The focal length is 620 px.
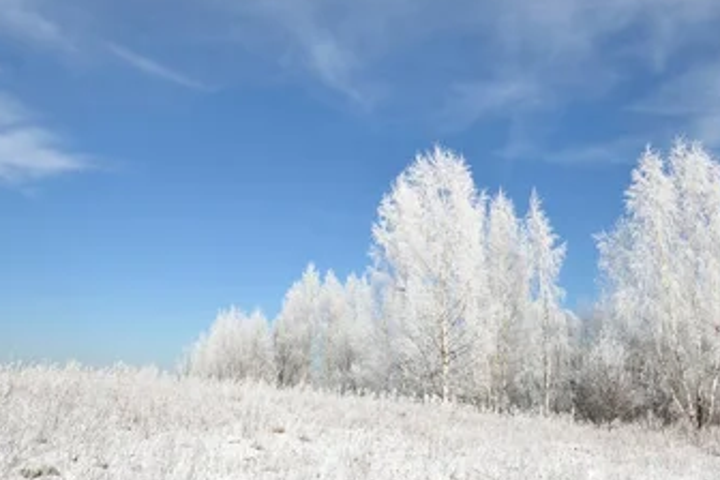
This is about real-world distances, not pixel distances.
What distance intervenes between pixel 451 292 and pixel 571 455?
16222 millimetres

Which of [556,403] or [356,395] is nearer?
[356,395]

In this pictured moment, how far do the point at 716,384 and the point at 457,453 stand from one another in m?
17.6

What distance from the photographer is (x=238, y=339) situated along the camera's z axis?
68.8 m

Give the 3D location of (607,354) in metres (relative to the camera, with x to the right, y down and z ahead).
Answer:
(13.16, 6.02, 34.87)

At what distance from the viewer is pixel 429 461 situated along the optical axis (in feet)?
34.5

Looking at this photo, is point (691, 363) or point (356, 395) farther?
point (691, 363)

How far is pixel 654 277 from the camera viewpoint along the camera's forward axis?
25113mm

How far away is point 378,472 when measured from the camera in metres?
9.45

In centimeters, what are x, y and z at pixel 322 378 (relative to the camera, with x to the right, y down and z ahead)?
(-336, 1179, 5513)

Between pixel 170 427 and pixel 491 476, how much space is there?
16.6 ft

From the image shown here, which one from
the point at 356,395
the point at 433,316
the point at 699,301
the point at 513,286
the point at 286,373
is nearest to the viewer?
the point at 356,395

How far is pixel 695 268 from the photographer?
24.5 metres

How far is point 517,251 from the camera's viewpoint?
33940 millimetres

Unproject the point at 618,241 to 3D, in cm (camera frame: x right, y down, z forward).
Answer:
(1070, -3, 2672)

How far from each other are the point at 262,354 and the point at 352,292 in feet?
38.1

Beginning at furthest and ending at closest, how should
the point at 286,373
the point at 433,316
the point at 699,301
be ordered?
the point at 286,373, the point at 433,316, the point at 699,301

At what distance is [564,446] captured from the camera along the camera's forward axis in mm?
13679

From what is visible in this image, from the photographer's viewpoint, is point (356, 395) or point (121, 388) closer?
point (121, 388)

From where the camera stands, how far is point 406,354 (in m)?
30.8

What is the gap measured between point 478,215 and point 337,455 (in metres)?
21.1

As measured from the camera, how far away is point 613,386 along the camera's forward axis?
115 feet

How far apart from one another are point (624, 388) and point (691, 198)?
1370 centimetres
